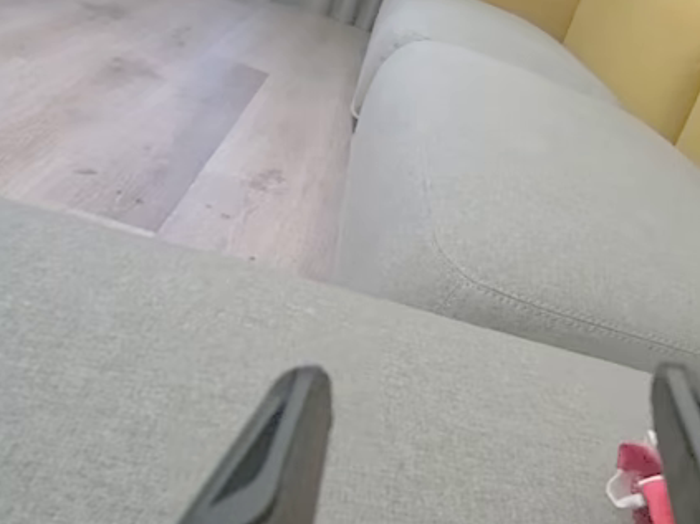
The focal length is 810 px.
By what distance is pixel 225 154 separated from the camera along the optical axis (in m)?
1.646

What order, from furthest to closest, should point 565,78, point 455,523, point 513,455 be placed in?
1. point 565,78
2. point 513,455
3. point 455,523

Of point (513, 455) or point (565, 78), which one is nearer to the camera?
point (513, 455)

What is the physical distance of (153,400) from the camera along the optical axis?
282 millimetres

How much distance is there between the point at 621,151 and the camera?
107.0 cm

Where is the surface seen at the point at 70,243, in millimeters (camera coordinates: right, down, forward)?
(-123, -7, 388)

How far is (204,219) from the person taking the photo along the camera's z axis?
53.41 inches

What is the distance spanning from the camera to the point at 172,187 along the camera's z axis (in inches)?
56.24

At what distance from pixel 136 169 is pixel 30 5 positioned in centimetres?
96.2

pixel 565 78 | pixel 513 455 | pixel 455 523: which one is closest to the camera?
pixel 455 523

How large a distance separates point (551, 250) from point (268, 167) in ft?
3.505

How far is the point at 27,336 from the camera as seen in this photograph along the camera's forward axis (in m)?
0.299

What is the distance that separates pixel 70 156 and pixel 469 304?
3.281 ft

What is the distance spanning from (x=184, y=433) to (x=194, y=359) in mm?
48

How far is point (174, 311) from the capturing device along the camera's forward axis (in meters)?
0.347

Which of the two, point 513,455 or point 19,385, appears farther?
point 513,455

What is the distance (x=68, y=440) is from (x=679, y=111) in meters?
1.642

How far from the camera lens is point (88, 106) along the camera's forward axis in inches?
65.23

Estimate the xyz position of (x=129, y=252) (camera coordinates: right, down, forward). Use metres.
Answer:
(-0.101, -0.004, 0.401)

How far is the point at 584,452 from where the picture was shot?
12.76 inches

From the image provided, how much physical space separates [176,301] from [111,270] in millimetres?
37

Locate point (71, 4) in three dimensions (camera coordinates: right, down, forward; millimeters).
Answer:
(-717, -673, 2313)

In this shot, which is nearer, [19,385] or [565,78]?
[19,385]
